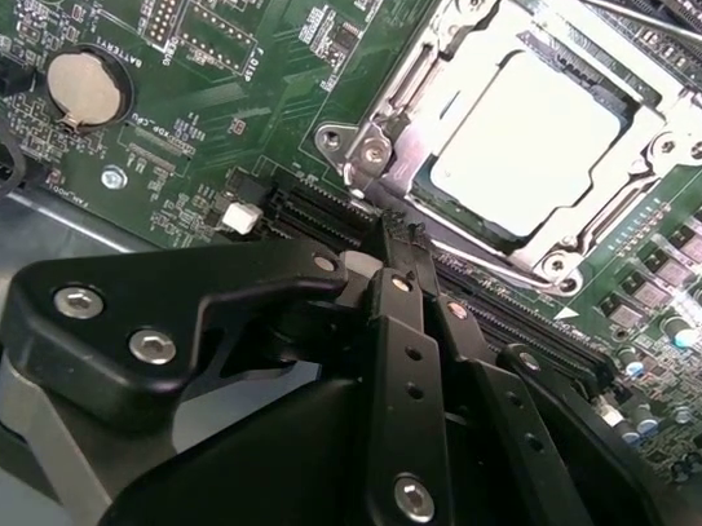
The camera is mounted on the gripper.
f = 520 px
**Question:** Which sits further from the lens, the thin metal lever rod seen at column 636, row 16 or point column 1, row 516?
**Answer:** point column 1, row 516

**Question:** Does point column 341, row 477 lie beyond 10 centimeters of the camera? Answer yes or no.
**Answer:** no

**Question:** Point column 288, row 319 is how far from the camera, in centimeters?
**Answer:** approximately 10.7 centimeters

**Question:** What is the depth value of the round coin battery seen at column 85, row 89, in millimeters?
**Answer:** approximately 143 millimeters

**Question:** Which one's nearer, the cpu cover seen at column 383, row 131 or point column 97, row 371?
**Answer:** point column 97, row 371

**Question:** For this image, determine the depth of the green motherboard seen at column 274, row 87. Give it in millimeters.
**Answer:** approximately 147 millimeters

